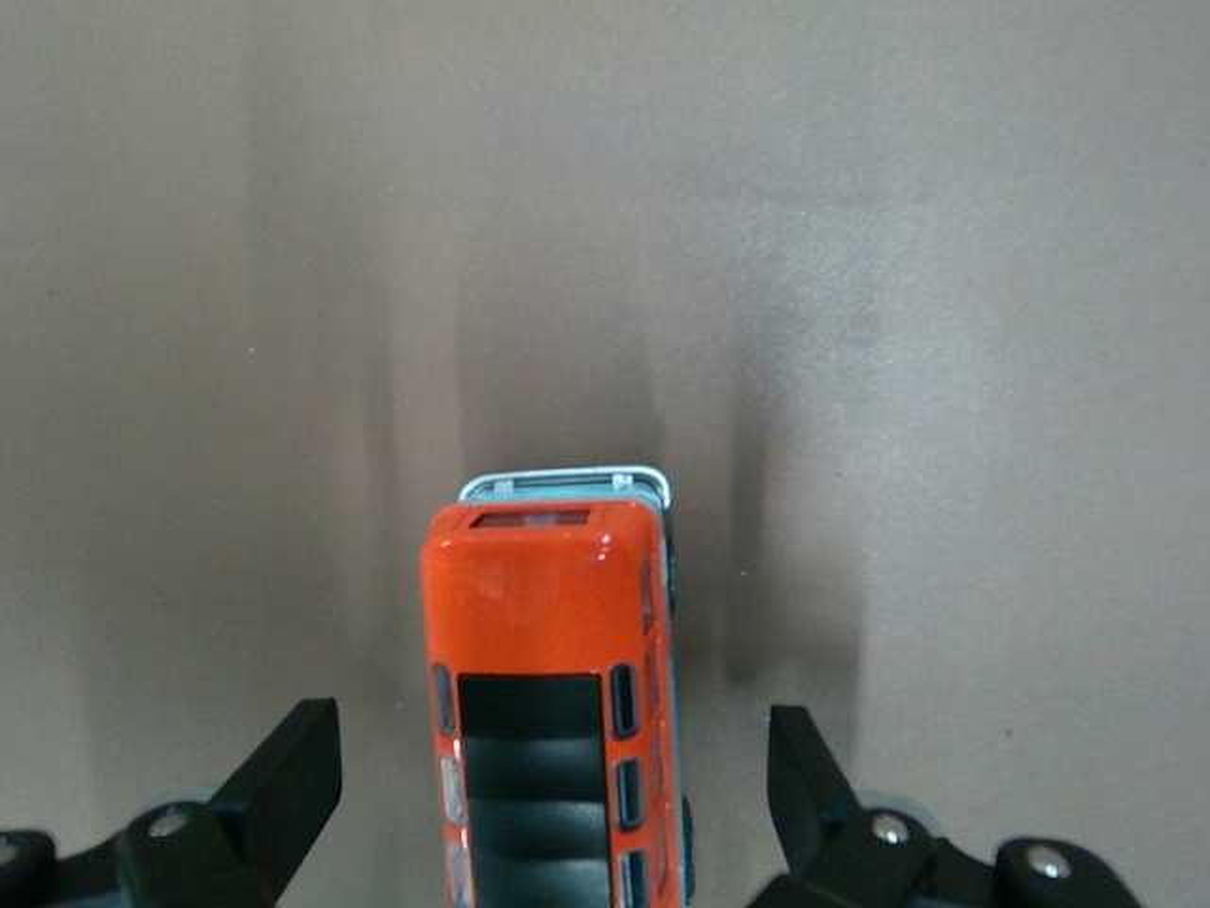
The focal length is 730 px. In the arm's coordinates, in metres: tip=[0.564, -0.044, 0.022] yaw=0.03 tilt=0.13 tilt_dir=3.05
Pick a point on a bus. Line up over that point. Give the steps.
Bus: pixel (549, 585)
Where the gripper would land: (561, 723)
Offset right in the picture ≈ 0.005 m
Offset up in the picture ≈ 0.042 m
Picture right, in the arm's axes = (cos(yaw), sin(yaw)) = (cos(0.03), sin(0.03)) = (1.000, 0.030)
Picture up, in the arm's axes = (-sin(yaw), cos(yaw)) = (-0.030, 1.000)
Move = offset right * picture right + offset up * picture up = 0.005 * (1.000, 0.030) + 0.042 * (-0.030, 1.000) = (0.004, 0.042) m
Goal = tip + move = (0.564, -0.044) + (0.004, 0.042) = (0.568, -0.002) m
Distance to move = sqrt(0.004^2 + 0.042^2) = 0.042 m
Lined up before the move (within 0.02 m)? 0.042 >= 0.02, so no
